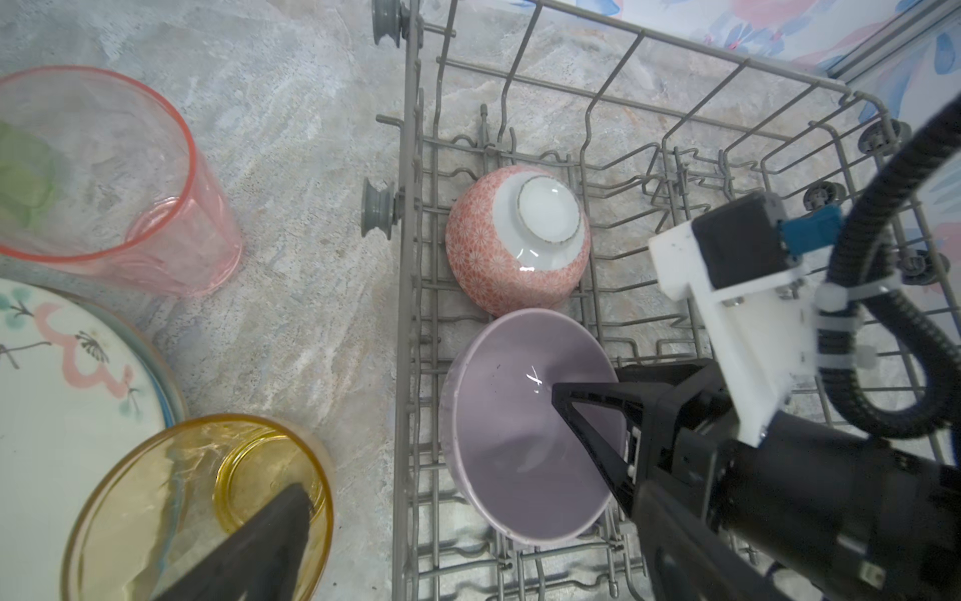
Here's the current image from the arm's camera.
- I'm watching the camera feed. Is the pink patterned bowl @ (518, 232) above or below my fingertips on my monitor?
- Above.
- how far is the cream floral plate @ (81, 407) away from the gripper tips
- Roughly 20.7 cm.
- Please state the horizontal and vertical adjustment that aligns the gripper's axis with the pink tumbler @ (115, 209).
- Left: 22.5 cm / up: 4.5 cm.
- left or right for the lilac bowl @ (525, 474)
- Right.
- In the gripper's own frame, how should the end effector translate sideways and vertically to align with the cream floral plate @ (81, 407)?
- Left: 19.2 cm / down: 2.8 cm.
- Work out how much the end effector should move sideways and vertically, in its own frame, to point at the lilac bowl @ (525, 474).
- Right: 3.6 cm / down: 9.6 cm.
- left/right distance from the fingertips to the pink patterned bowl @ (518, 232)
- Right: 3.3 cm.
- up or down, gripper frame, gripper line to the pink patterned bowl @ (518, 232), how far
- Up: 3.1 cm.
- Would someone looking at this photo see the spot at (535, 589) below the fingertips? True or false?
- True.
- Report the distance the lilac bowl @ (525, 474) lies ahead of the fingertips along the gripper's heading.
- Roughly 8.5 cm.
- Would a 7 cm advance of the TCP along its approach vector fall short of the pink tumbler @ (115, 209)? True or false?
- True.
